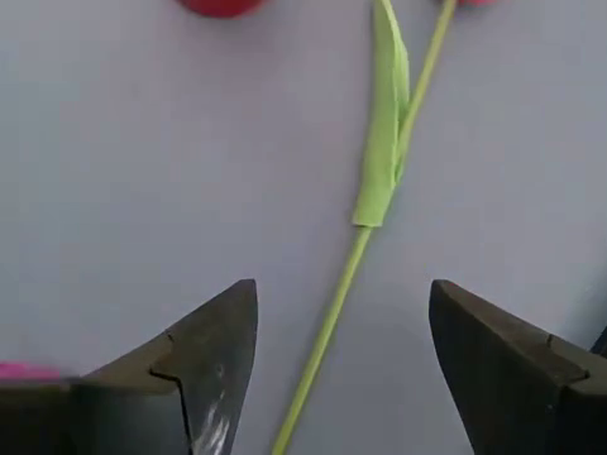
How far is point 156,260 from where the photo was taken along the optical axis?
0.178 m

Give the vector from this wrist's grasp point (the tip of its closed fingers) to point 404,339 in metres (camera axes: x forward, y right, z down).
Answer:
(0.063, 0.031, 0.028)

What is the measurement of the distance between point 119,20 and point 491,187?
17.9cm

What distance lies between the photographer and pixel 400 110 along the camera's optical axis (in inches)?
6.69

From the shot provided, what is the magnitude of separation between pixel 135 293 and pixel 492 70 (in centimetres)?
18.2

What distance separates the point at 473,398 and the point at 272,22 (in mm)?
165

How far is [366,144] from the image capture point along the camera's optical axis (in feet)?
0.576

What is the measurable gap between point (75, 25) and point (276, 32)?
3.56 inches

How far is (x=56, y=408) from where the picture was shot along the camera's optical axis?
34 mm

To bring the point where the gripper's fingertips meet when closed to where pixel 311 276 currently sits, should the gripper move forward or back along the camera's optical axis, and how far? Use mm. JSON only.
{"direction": "forward", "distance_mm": 66}

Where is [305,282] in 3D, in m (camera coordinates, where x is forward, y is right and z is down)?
(0.175, 0.001, 0.024)

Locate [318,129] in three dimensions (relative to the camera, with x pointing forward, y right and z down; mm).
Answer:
(177, 6, -42)

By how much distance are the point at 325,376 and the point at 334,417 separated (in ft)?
0.059

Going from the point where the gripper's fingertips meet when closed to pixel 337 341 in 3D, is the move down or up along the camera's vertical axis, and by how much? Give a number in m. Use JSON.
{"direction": "down", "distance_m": 0.030}

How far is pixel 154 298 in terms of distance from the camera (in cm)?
17.8

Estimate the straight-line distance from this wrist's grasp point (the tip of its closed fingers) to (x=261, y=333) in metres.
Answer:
0.077

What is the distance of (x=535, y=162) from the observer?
17.2 cm

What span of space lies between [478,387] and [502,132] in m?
0.128

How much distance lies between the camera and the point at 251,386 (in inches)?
6.89

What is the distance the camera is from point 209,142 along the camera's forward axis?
0.179 m

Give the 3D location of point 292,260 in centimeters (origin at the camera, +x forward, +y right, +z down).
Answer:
(17.6, -0.5, 1.4)

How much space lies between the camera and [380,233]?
17.4 cm
